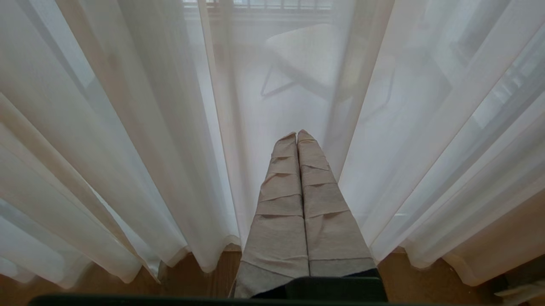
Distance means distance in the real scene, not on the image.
A straight line from the spot at (161, 267) to the spot at (110, 279) would be 7 inches long.
The estimated depth of the spot at (110, 279) from the camera is 41 inches.
In the real scene, the spot at (200, 246) and the spot at (218, 275) are separated by 6 inches, point to point.
